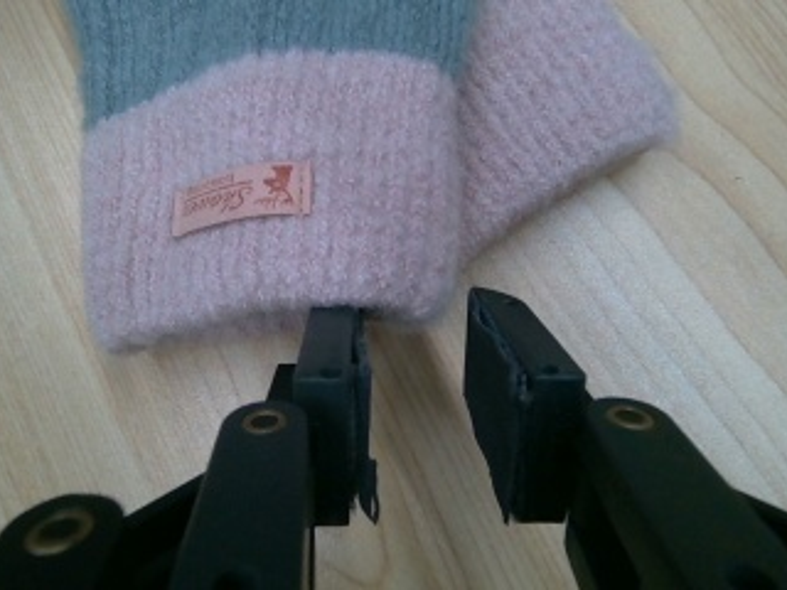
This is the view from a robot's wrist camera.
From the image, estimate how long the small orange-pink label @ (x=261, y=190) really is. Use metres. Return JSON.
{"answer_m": 0.030}
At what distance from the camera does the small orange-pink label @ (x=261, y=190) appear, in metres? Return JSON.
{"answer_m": 0.108}
